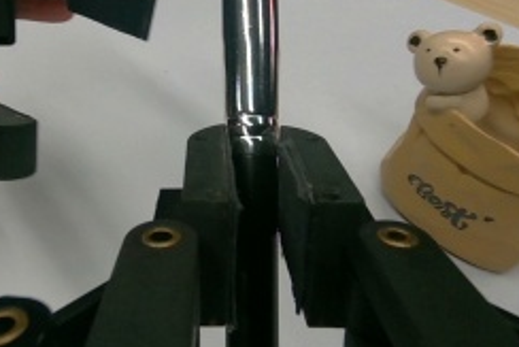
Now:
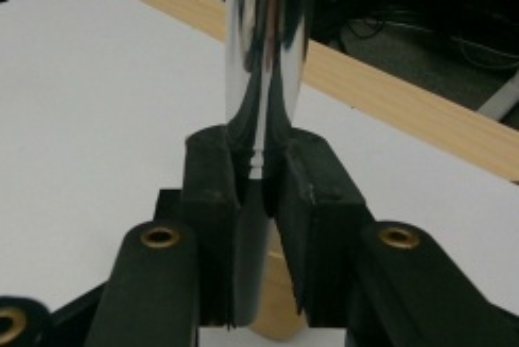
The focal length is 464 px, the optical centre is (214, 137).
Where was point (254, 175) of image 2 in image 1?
moved
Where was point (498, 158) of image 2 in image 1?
out of view
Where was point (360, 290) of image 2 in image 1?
on the gripper
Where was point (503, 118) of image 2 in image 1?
out of view
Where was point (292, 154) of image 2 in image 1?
on the gripper
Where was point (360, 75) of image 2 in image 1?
out of view
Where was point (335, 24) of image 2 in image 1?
out of view
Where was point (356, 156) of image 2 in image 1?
out of view
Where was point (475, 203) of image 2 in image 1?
out of view
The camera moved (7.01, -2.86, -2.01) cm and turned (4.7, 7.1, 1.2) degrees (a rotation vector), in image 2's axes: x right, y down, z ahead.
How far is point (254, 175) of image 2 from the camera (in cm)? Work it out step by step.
Same point in image 1: it moved, so can't triangulate
Estimated depth ≈ 9.3 cm
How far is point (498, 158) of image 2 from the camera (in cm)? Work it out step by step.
Same point in image 1: out of view, so can't triangulate
Estimated depth ≈ 37.5 cm
